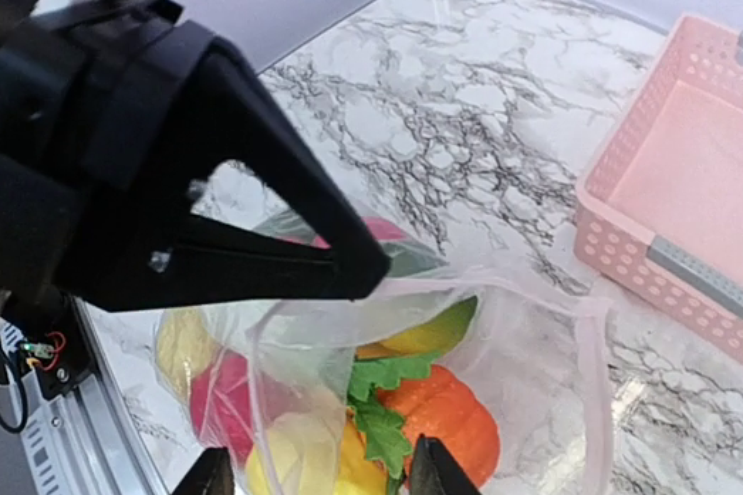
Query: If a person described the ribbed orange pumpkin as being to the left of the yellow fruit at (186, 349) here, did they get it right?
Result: No.
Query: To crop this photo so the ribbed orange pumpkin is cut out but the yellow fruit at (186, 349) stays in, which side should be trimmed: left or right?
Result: Right.
